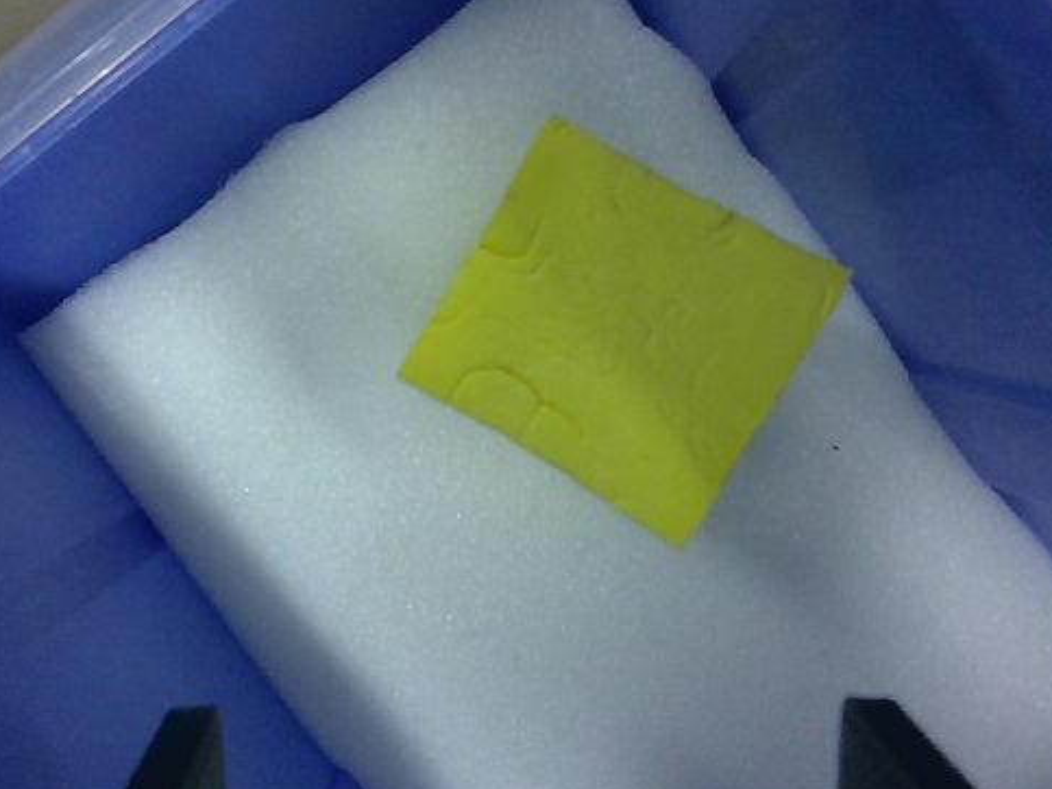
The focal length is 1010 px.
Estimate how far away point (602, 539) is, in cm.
24.6
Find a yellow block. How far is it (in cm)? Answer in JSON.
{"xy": [626, 356], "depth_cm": 18.3}
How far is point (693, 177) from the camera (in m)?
0.240
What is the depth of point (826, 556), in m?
0.242
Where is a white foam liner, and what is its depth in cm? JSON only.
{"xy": [460, 672], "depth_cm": 25.0}
